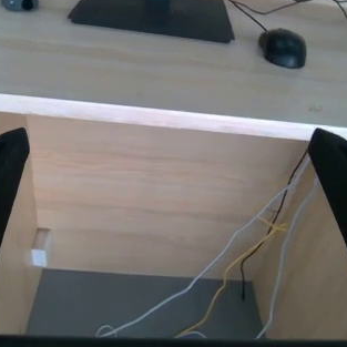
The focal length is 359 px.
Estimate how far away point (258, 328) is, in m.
1.074
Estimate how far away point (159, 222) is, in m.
1.039
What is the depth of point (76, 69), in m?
0.357
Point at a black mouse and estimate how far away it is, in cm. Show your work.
Pixel: (283, 48)
Edge pixels: (261, 48), (305, 48)
Apparent size = 305 - 261 = 44 px
Physical size ≈ 5.1 cm
Distance = focal length * physical size / apparent size = 359 * 5.1 / 44 = 41.6 cm
